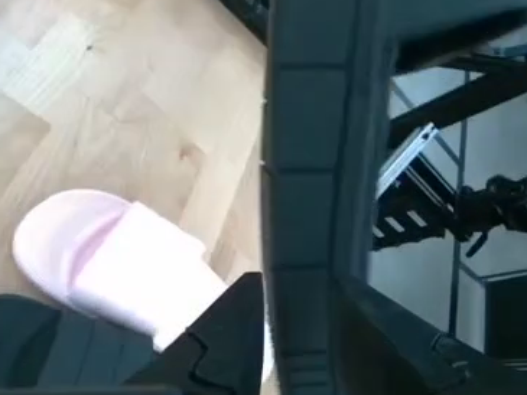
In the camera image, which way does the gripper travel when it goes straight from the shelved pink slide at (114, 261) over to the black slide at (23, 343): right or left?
left
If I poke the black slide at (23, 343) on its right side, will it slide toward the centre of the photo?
no
